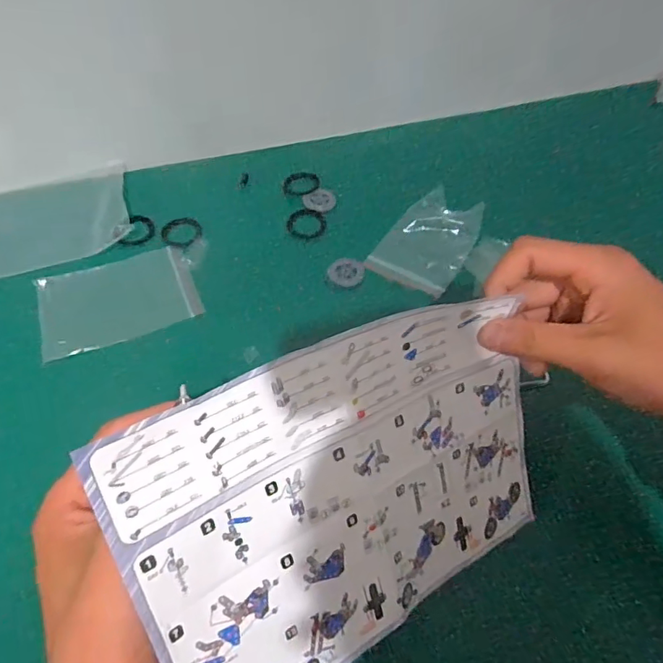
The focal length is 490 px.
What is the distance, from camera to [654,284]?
25.4cm

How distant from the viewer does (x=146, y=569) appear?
19.3cm

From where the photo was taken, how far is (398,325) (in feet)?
0.827

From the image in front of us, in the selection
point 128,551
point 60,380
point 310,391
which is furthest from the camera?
point 60,380

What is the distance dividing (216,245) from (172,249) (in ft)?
0.131

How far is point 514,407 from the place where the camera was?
29.7cm

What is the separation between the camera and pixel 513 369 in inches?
11.37

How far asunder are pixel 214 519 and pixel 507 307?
18.6 cm

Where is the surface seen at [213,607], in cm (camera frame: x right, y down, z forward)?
(-5.1, 12.0, 21.2)

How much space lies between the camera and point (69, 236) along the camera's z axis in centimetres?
45.2

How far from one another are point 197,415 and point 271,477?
0.157 feet

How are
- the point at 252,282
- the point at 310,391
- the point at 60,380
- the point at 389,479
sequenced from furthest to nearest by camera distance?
the point at 252,282 → the point at 60,380 → the point at 389,479 → the point at 310,391

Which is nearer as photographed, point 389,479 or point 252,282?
point 389,479

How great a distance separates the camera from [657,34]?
0.716 m

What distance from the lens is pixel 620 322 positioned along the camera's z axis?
25.0 cm

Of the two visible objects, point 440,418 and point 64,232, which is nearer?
point 440,418

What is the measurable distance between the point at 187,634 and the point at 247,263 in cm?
31.0

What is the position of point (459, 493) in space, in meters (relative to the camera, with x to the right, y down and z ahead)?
(0.076, 0.095, 0.287)

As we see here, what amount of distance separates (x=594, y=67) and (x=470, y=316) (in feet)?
2.630

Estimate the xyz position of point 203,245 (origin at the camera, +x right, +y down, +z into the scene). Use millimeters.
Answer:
(-121, -81, 460)

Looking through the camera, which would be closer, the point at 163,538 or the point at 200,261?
the point at 163,538

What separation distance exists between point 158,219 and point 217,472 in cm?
33.3

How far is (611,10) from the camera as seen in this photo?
0.782m
